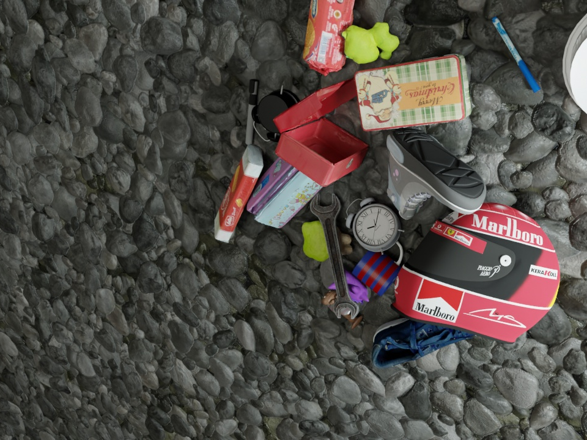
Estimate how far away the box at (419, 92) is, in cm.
101.2
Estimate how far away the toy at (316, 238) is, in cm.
120.2
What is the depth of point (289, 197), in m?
1.15
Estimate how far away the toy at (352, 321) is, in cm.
125.0
